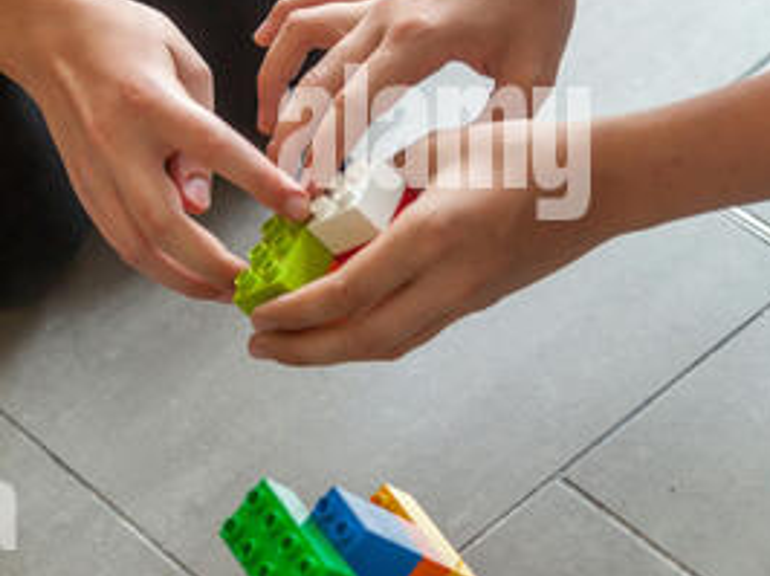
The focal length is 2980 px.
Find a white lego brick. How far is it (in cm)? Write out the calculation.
Location: (357, 206)
Edges: (319, 241), (398, 172)
Size in pixels = √((398 − 319)² + (241 − 172)²) = 105 px
Actual size ≈ 4.1 cm
Distance from the camera = focal length × actual size ÷ size in pixels = 2980 × 4.1 ÷ 105 = 116.4 cm
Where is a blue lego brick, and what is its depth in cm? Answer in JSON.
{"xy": [369, 545], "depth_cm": 120.1}
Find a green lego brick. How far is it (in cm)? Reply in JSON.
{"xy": [288, 560], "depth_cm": 119.9}
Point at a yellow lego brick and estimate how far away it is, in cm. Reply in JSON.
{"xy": [447, 554], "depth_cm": 125.9}
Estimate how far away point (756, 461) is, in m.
1.309
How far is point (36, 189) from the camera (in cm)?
142.4
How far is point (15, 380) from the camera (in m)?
1.406
